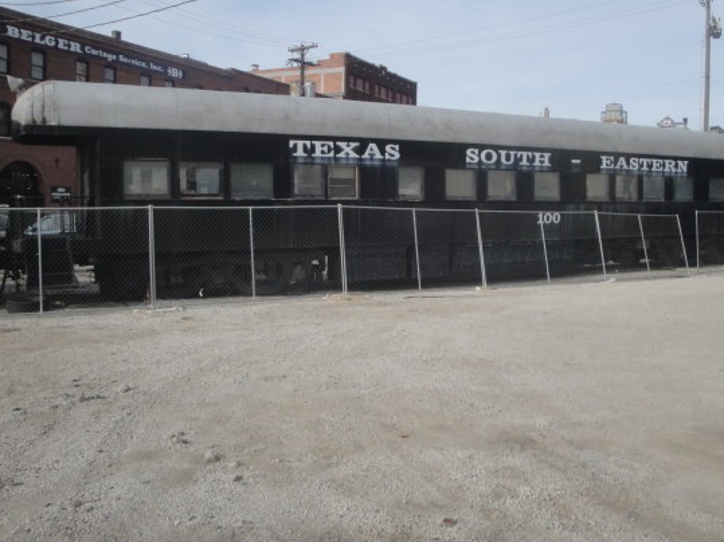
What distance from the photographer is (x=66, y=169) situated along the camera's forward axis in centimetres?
3722

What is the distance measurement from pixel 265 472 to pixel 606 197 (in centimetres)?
1508

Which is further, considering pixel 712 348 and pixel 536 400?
pixel 712 348

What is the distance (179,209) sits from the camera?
12444 mm

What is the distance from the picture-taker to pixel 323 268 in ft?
46.0

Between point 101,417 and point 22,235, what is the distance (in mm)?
7727

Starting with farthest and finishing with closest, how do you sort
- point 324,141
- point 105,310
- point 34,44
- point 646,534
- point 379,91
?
point 379,91 → point 34,44 → point 324,141 → point 105,310 → point 646,534

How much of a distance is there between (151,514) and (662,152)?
17.9m

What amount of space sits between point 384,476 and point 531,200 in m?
12.7

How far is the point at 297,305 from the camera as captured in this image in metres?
11.5

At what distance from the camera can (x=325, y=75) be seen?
7015 cm

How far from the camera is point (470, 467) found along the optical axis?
4411mm

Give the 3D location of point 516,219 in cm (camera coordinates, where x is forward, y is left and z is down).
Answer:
(1569, -359, -120)

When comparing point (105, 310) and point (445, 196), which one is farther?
point (445, 196)

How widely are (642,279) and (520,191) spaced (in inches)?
153

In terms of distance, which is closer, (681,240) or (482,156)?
(482,156)

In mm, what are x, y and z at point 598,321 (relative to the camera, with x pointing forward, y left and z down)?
(9668, -3390, 722)

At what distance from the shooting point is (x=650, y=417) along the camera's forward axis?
541 centimetres

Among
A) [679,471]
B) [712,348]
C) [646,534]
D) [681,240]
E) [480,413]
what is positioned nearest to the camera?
[646,534]

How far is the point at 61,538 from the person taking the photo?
11.7 ft

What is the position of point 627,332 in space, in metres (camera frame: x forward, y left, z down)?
(8.90, -3.51, 0.81)

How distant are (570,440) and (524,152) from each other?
1196 centimetres

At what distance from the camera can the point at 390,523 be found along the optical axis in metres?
3.67
